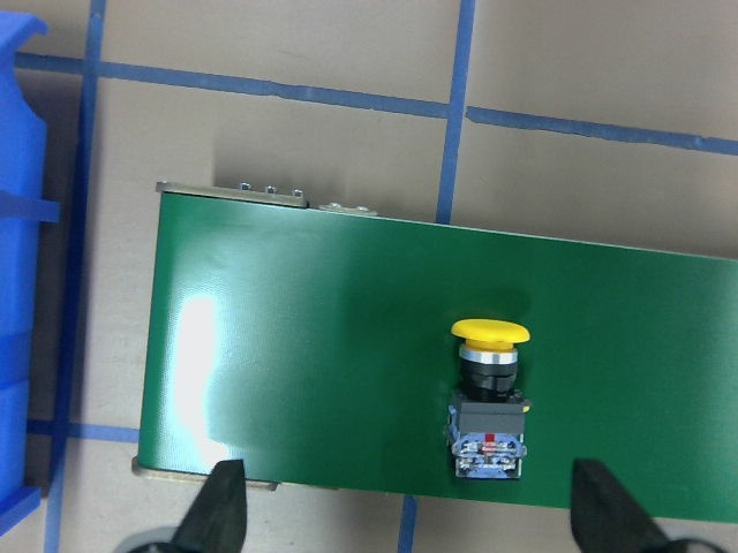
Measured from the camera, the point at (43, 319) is 35.4cm away.
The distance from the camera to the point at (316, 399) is 29.1cm.
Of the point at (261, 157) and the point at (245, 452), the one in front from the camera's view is the point at (245, 452).
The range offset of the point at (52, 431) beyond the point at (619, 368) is 6.0cm.
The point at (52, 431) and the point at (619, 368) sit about 36.1cm from each other.
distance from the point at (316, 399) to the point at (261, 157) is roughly 16.6cm
